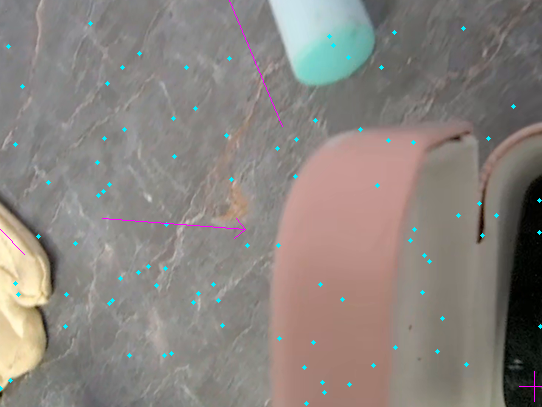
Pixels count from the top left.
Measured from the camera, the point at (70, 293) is 26.5 cm away.
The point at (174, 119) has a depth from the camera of 21.4 cm.
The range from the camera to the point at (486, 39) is 14.6 cm.
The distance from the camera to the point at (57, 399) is 28.4 cm.
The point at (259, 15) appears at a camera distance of 18.7 cm.
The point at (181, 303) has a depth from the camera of 22.3 cm.
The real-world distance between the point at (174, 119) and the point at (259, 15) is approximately 5.4 cm.
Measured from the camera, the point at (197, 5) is 20.2 cm away.
